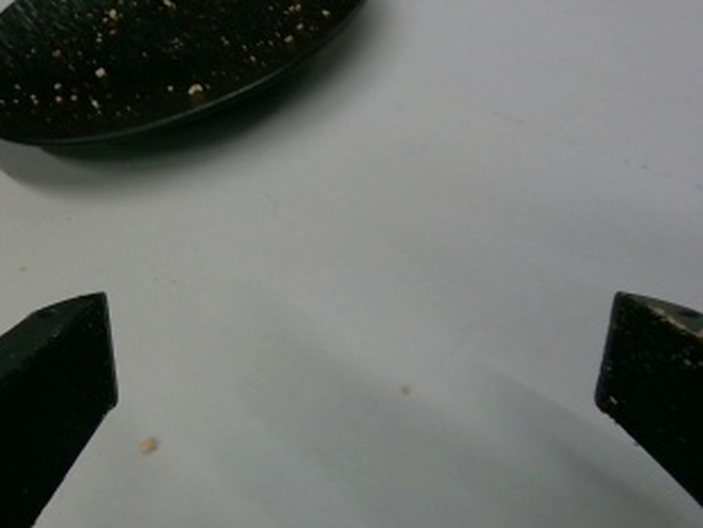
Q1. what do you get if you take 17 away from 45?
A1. 45 minus 17 is 28.

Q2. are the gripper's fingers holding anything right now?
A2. no, there's nothing between them

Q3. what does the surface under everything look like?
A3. a plain, pale whitish-grey surface

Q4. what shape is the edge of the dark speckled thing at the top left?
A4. curved, like part of a circle

Q5. How far is the spot at column 442, row 271 away from the black plate at column 171, row 58, in centimetres? Answer in JSON.
A5. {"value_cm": 16.5}

Q6. Guess how far the black plate at column 171, row 58 is from the lens. Use centimetres. Answer in JSON.
A6. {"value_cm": 22.2}

